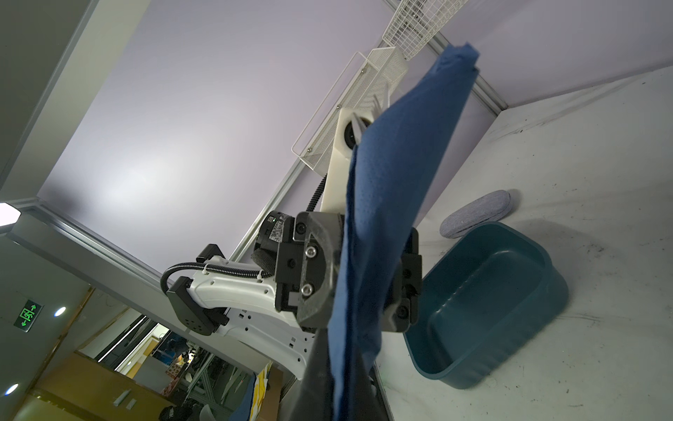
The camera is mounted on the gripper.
<question>Point (x=549, y=193) closer than point (x=249, y=117)?</question>
<answer>yep</answer>
<question>For this photo, is point (x=224, y=148) or point (x=280, y=289) closer to the camera?</question>
<answer>point (x=280, y=289)</answer>
<question>Could you estimate how far point (x=77, y=160) is from the camera? (in millimeters) Number only.</question>
<answer>648</answer>
<question>Compare the depth of point (x=269, y=368) and point (x=306, y=375). Which is farther?</question>
<answer>point (x=269, y=368)</answer>
<question>Distance of point (x=280, y=289) relative to point (x=224, y=148)? (in millimeters) Number only.</question>
<answer>612</answer>
